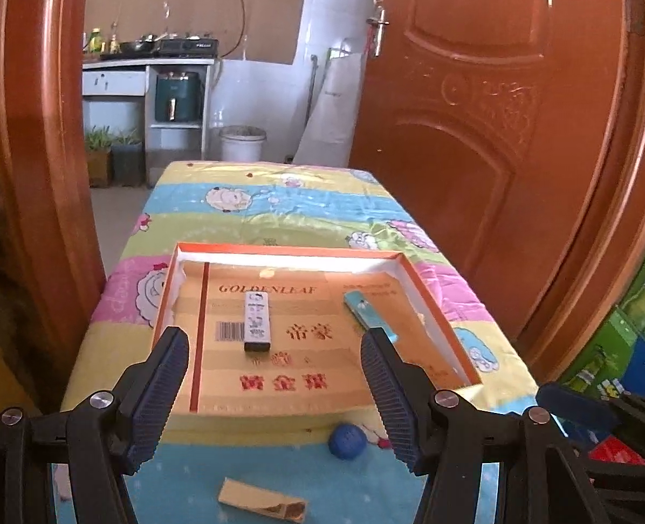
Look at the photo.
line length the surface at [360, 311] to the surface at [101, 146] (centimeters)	183.5
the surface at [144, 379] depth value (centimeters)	7.9
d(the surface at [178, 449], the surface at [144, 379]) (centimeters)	18.2
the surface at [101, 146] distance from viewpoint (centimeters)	149.0
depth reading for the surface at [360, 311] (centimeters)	36.8
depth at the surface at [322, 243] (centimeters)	49.9
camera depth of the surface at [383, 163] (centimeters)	106.2
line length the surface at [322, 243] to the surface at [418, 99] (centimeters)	64.3
